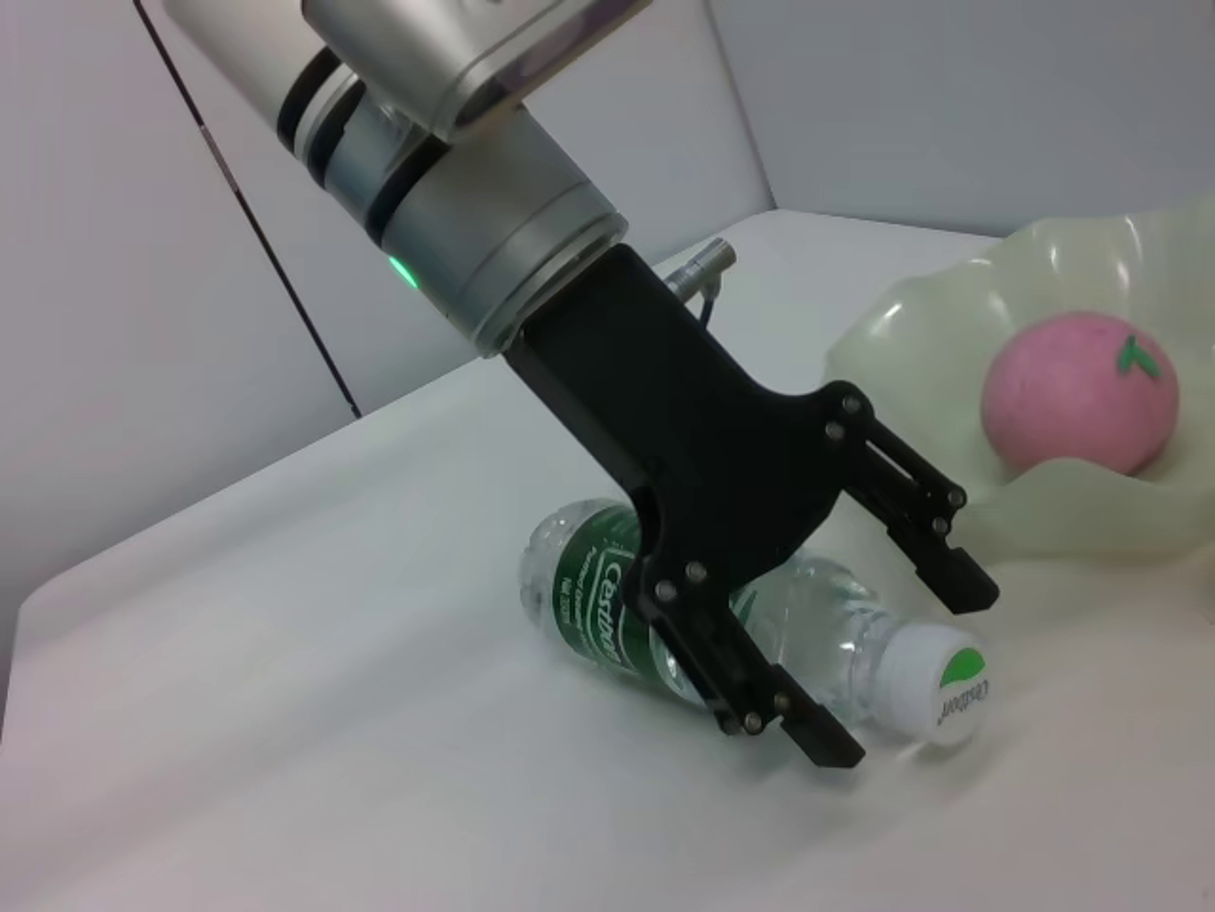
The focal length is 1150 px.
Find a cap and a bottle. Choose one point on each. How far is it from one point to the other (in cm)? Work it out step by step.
Cap: at (934, 684), depth ≈ 30.8 cm
Bottle: at (883, 669), depth ≈ 32.0 cm
Offset in the image plane ≈ 1.1 cm
Depth offset = 32.0 − 30.8 = 1.2 cm
Total distance = √(offset in the image plane² + depth offset²) = √(1.1² + 1.2²) = 1.6 cm
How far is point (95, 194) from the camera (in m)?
0.730
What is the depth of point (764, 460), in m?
0.291
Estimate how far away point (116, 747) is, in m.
0.528
